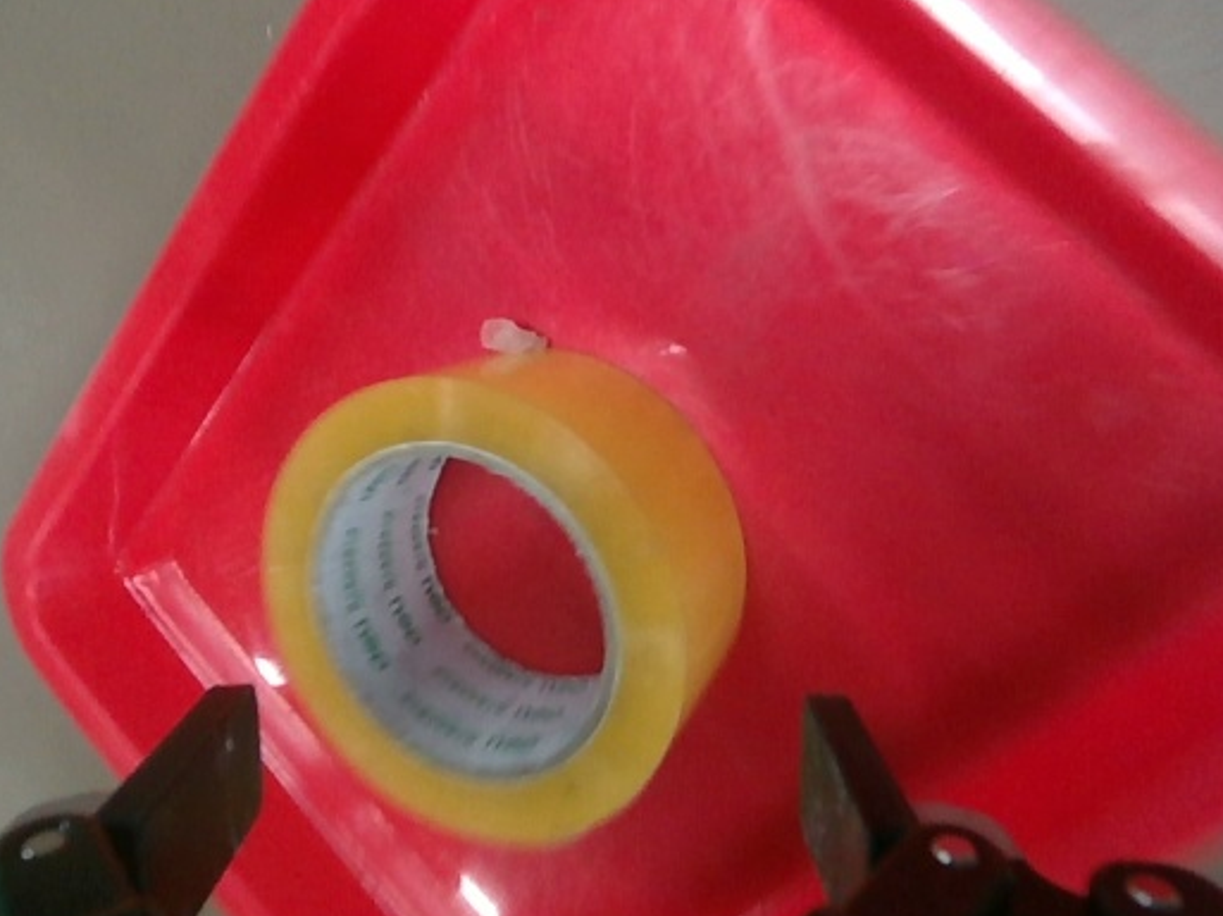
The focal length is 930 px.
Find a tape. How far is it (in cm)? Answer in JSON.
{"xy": [494, 750], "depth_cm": 22.7}
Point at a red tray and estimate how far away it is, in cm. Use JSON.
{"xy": [644, 82], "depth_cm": 22.0}
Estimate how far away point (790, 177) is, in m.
0.21
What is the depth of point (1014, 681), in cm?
20.8
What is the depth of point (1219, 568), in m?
0.19
